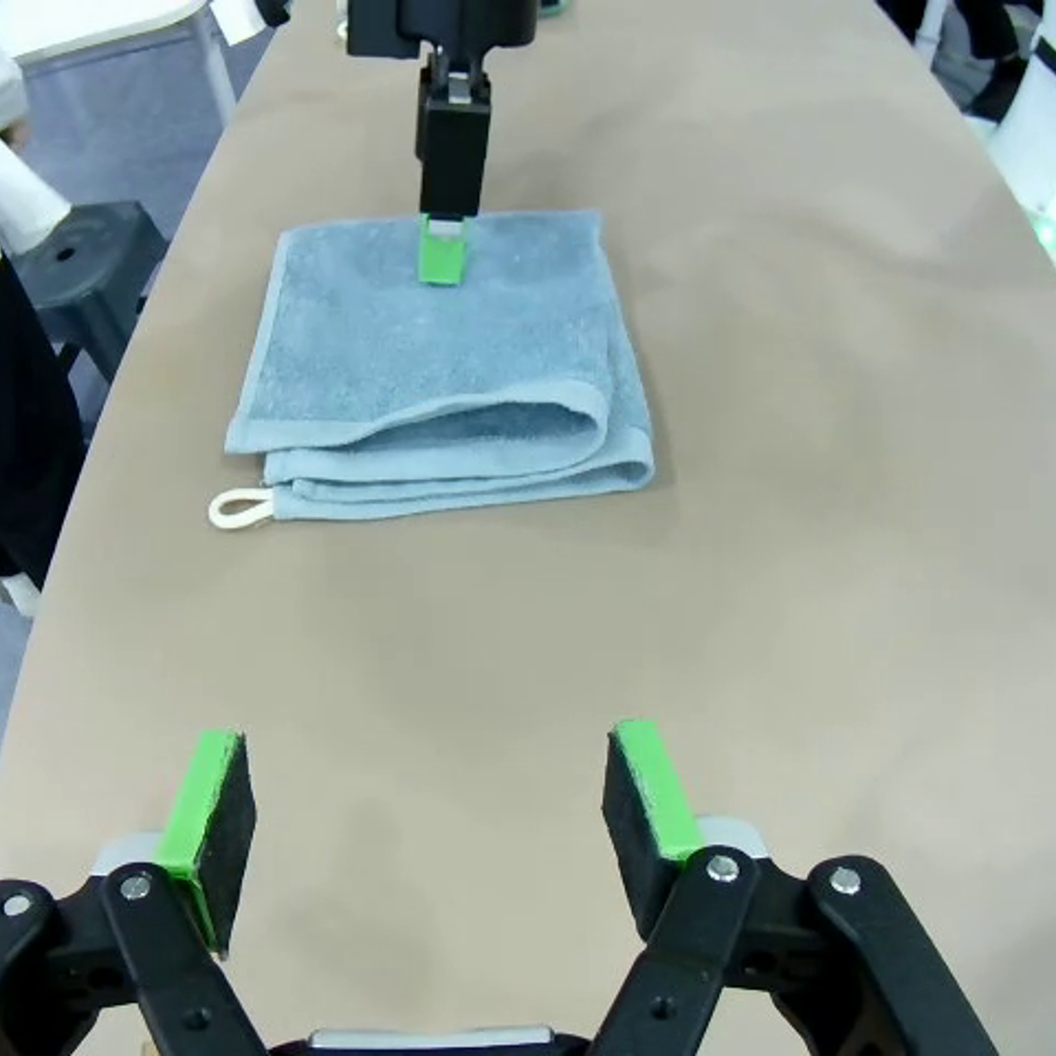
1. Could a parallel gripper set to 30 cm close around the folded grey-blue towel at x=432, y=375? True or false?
True.
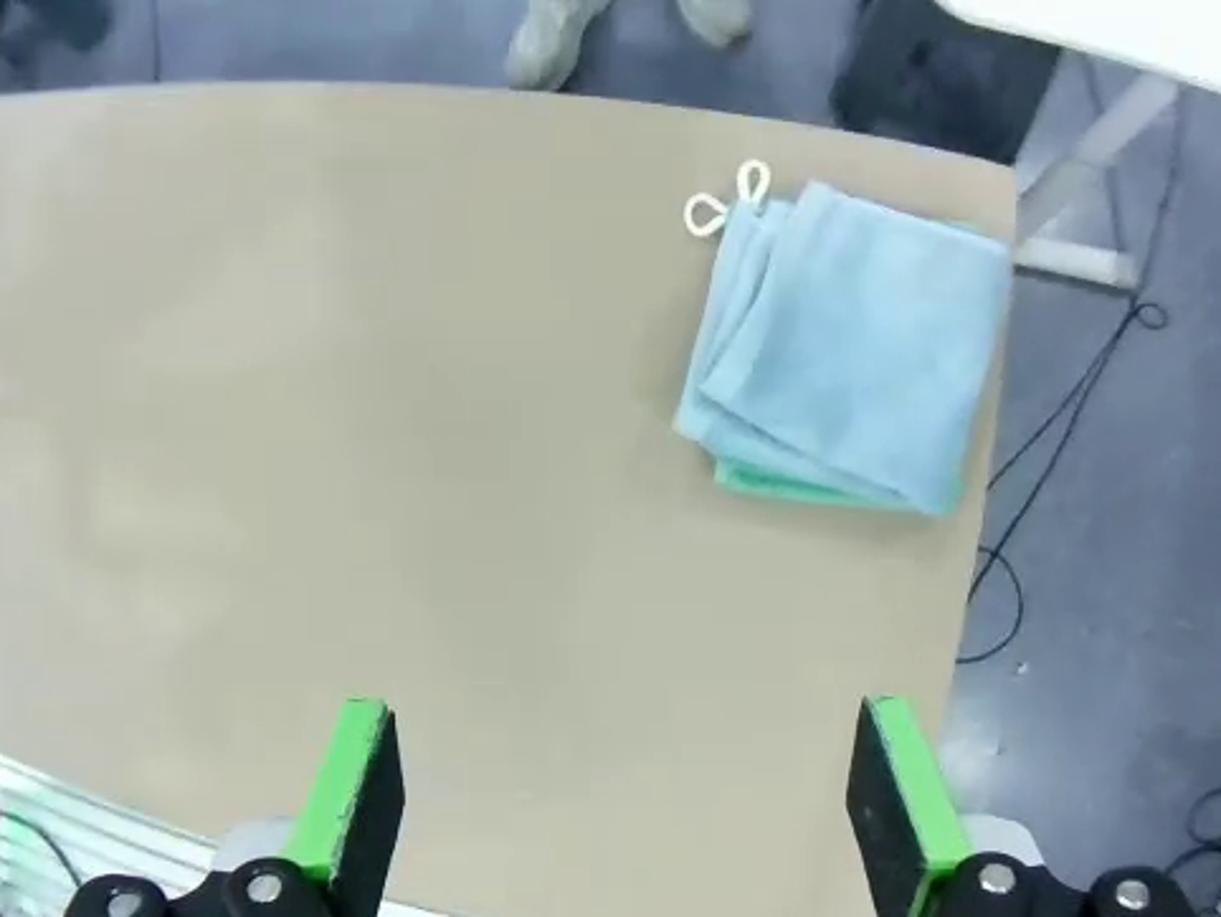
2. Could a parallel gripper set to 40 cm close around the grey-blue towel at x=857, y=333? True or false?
True.
